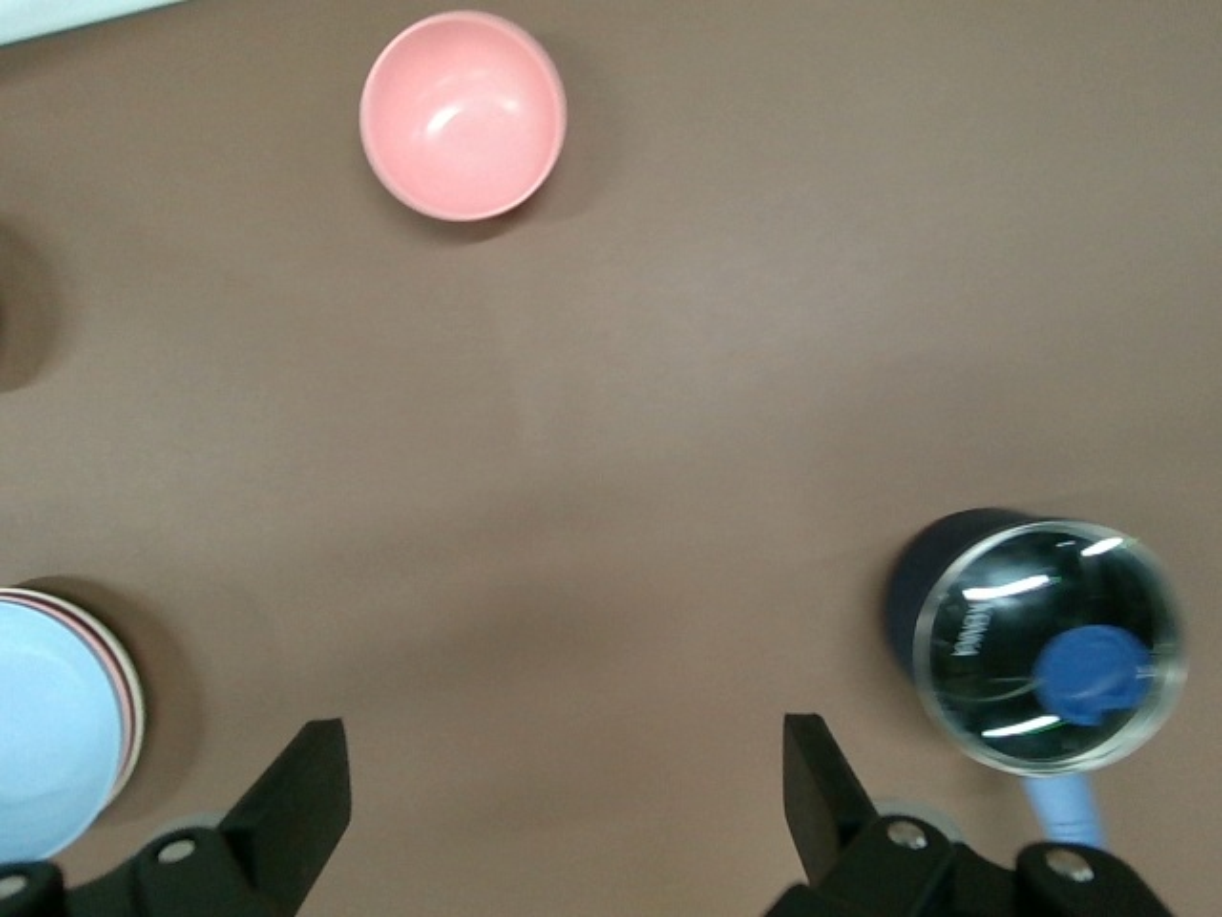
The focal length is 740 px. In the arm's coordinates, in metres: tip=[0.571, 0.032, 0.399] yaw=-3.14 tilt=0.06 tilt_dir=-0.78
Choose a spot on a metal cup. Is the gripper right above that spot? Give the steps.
Metal cup: pixel (1041, 640)
Where the gripper would land: (620, 498)
Error right in the picture ~ 0.277 m
Error up in the picture ~ -0.082 m
Picture right, in the arm's axes = (cos(yaw), sin(yaw)) = (cos(-3.14), sin(-3.14)) = (-1.000, -0.002)
Picture up, in the arm's axes = (-sin(yaw), cos(yaw)) = (0.002, -1.000)
Move = error right * picture right + error up * picture up = 0.277 * (-1.000, -0.002) + (-0.082) * (0.002, -1.000) = (-0.277, 0.081) m
Target = tip + move = (0.571, 0.032) + (-0.277, 0.081) = (0.294, 0.113) m
Distance to move = sqrt((-0.277)**2 + 0.081**2) = 0.289 m
Lined up (within 0.02 m)? 0.289 >= 0.02, so no
